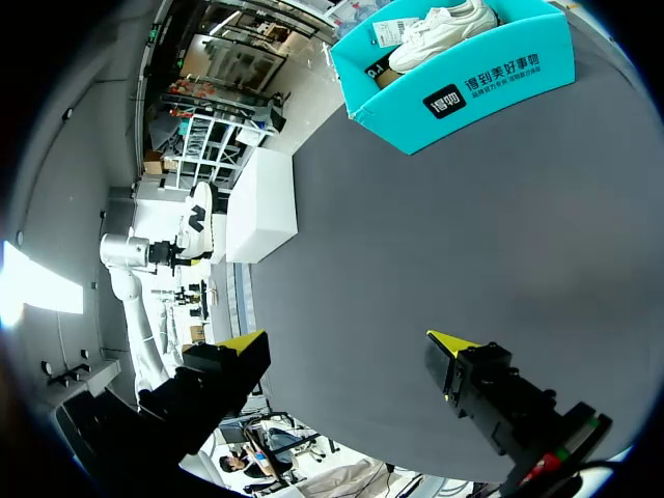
The camera sees the spot at pixel <212, 153> at a depth of three hundred forty-two centimetres.
Comparing the spot at pixel <415, 143> with the spot at pixel <183, 132>, the object at greater depth is the spot at pixel <183, 132>.
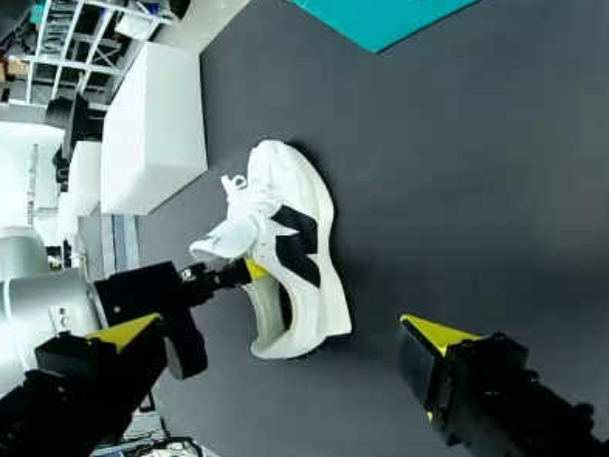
The camera sees the spot at pixel <454, 36> at a depth of twenty-nine centimetres.
Comparing the spot at pixel <471, 199> with the spot at pixel <199, 415>, the object at greater depth is the spot at pixel <199, 415>.
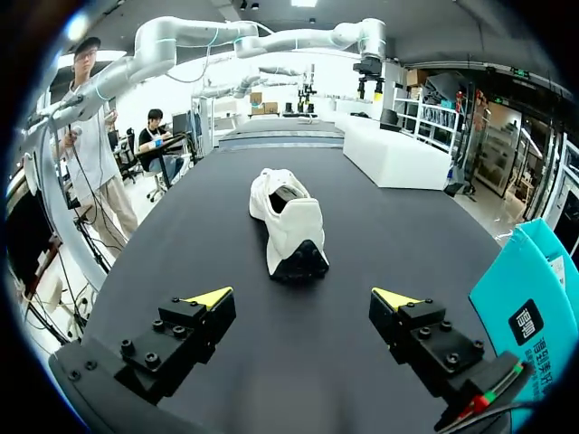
The camera sees the spot at pixel <416, 145> at a depth of fifty-three centimetres.
Comparing the spot at pixel <252, 238> with the spot at pixel <257, 104>, the object at greater depth is the spot at pixel <257, 104>.
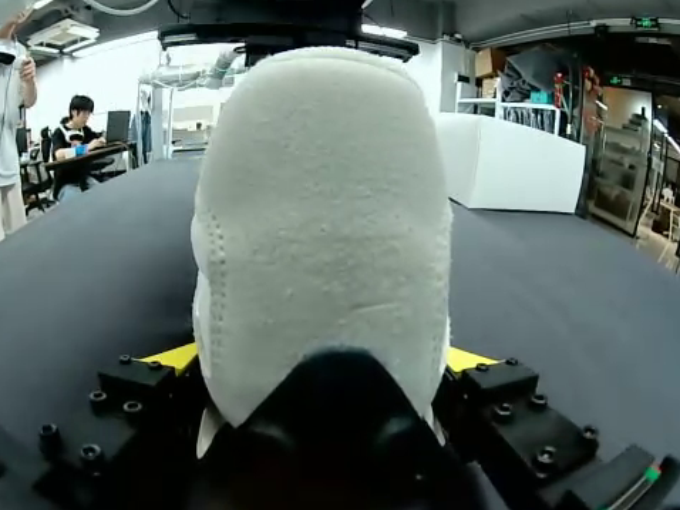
The camera sees the spot at pixel <96, 59> at a depth of two hundred ninety-three centimetres.
Comparing the spot at pixel <424, 252> with the spot at pixel <541, 90>, the object at greater depth is the spot at pixel <541, 90>.
